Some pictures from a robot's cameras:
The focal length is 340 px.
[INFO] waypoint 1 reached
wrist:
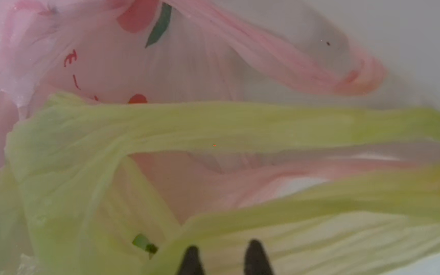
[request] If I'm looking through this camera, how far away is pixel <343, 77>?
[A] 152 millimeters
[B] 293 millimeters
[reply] [A]
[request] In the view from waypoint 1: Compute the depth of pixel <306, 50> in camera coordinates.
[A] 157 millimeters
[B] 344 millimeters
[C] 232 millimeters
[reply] [A]
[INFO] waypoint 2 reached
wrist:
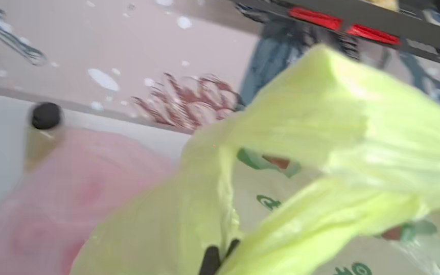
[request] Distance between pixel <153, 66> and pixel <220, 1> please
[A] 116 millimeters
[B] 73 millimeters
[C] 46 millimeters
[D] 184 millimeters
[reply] [D]
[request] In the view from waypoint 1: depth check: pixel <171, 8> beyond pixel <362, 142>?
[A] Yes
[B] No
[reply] [A]
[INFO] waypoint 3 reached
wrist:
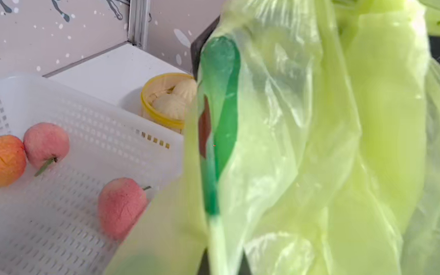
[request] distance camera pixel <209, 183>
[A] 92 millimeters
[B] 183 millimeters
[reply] [A]
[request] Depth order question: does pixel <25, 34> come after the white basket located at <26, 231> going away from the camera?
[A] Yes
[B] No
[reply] [A]
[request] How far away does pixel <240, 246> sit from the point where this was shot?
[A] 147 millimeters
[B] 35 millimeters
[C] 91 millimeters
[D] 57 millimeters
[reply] [C]
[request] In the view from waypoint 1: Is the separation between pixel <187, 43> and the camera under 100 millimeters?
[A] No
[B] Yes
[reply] [A]
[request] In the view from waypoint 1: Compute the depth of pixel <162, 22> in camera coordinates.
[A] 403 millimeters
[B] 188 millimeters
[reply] [B]
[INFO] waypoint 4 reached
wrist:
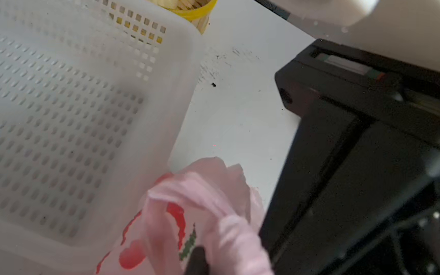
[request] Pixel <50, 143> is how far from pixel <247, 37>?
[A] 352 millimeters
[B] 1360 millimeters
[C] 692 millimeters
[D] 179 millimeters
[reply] [A]
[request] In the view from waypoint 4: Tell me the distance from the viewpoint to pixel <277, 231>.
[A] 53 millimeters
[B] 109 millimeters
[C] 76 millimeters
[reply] [B]
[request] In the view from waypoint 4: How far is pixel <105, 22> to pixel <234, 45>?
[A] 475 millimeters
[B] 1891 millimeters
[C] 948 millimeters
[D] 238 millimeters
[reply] [D]
